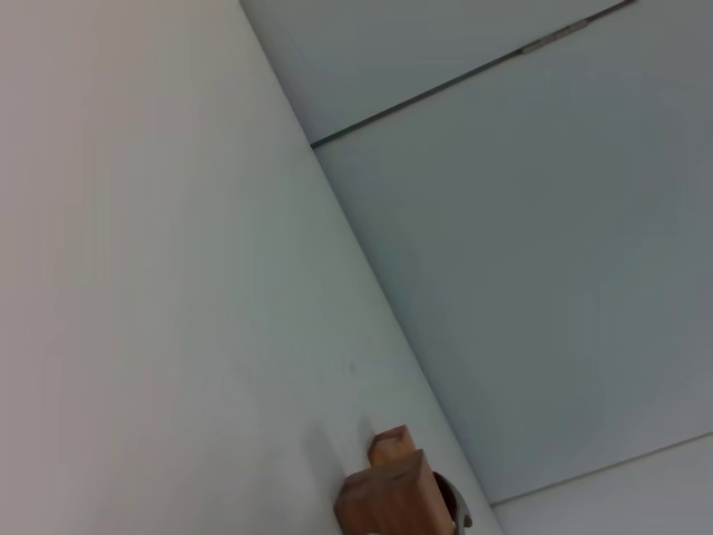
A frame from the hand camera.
Q1. Figure out whether point (x=279, y=352) or point (x=166, y=190) is nearer the camera.
A1. Point (x=166, y=190)

Q2. State how much farther from the camera point (x=617, y=103) is than point (x=203, y=389).
A2. Approx. 35.0 centimeters

Q3. In the actual world, point (x=166, y=190) is how far from point (x=279, y=352)?
A3. Approx. 6.9 centimeters

